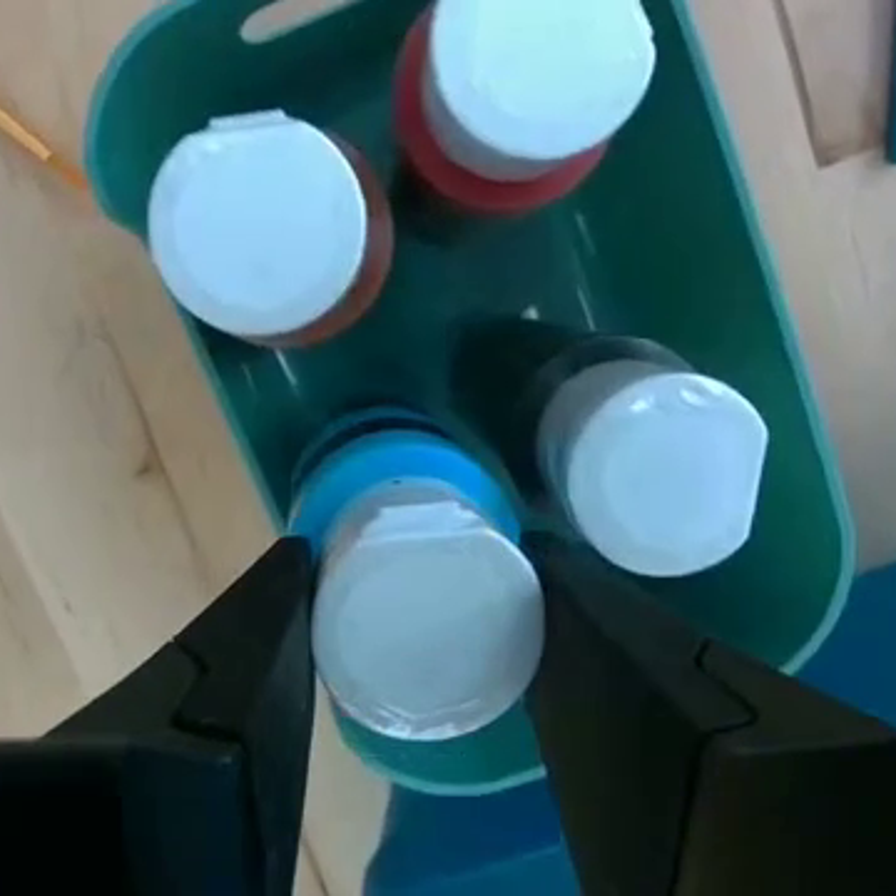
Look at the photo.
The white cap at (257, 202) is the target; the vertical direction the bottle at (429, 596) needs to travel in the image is up.
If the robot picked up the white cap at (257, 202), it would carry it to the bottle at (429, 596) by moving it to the right in the frame.
